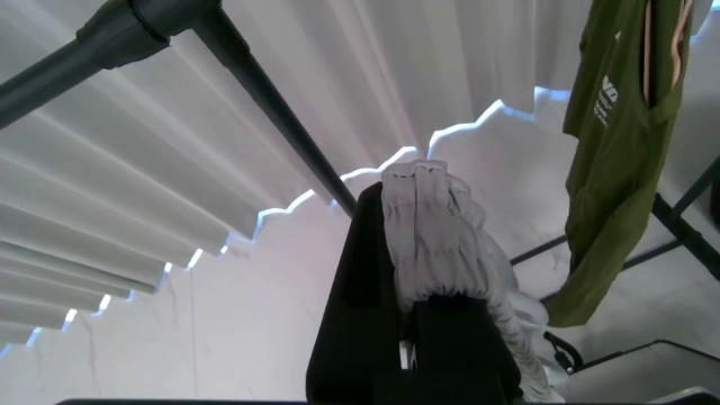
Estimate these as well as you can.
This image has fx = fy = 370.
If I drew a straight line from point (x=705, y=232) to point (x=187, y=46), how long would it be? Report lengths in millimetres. about 1444 mm
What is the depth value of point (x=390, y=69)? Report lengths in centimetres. about 109.6 cm
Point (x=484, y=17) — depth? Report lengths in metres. about 1.048 m
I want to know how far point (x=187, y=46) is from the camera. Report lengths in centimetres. about 86.3 cm
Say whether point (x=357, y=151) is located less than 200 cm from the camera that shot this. yes
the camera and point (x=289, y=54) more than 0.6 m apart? yes
